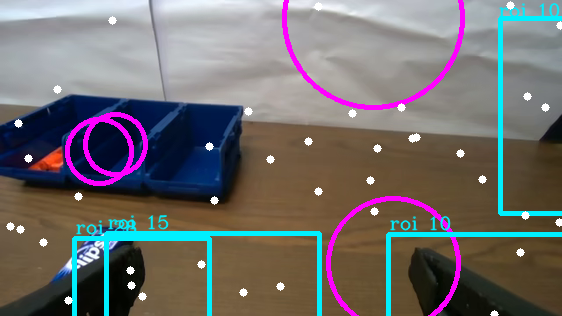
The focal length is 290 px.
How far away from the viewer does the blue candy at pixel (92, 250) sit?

roughly 27.1 centimeters

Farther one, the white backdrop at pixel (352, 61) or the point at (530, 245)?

the white backdrop at pixel (352, 61)

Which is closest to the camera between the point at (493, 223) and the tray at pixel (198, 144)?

the point at (493, 223)

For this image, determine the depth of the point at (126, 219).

roughly 34.7 centimeters

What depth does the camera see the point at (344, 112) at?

roughly 59.5 centimeters

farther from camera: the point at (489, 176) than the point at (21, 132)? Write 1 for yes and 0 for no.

1

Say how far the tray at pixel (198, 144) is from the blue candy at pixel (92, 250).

roughly 25.8 centimeters

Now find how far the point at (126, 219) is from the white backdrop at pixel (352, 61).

roughly 45.8 centimeters

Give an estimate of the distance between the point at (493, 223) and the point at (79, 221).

roughly 52.1 centimeters

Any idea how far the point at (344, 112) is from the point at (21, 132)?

roughly 53.2 centimeters

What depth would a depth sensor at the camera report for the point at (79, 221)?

roughly 34.0 centimeters

